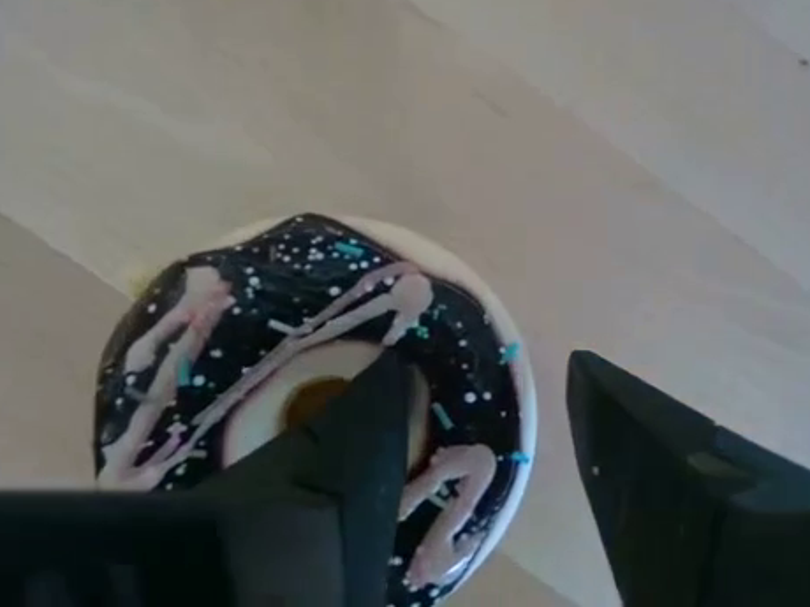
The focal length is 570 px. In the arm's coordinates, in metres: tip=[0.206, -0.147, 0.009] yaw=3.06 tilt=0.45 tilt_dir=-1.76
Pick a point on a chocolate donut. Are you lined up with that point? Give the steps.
Chocolate donut: at (460, 416)
Spot straight below the gripper: (501, 387)
Error right in the image ~ -0.009 m
Error up in the image ~ -0.005 m
Image right, in the arm's axes = (cos(yaw), sin(yaw)) = (cos(3.06), sin(3.06)) = (-0.997, 0.082)
Image up, in the arm's axes = (-sin(yaw), cos(yaw)) = (-0.082, -0.997)
Move = error right * image right + error up * image up = -0.009 * (-0.997, 0.082) + (-0.005) * (-0.082, -0.997) = (0.009, 0.004) m
Target = tip + move = (0.206, -0.147) + (0.009, 0.004) = (0.215, -0.143) m
Length of the move = sqrt(0.009**2 + 0.004**2) = 0.010 m
Lined up (within 0.02 m)? 0.010 < 0.02, so yes
